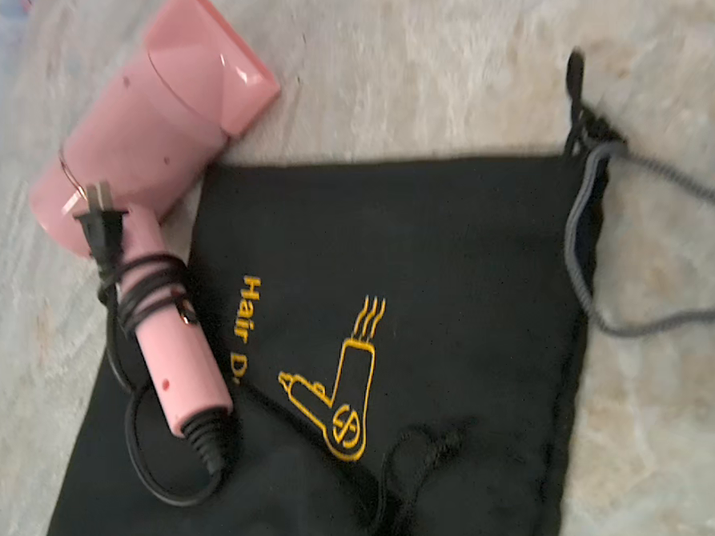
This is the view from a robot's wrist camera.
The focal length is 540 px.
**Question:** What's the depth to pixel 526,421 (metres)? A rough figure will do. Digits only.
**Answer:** 0.20

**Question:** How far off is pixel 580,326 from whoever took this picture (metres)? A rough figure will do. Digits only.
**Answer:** 0.19

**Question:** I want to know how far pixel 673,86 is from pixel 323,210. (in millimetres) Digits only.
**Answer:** 171

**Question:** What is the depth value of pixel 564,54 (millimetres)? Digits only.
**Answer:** 237

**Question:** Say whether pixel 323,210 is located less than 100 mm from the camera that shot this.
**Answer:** No.

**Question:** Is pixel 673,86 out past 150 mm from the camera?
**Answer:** Yes.

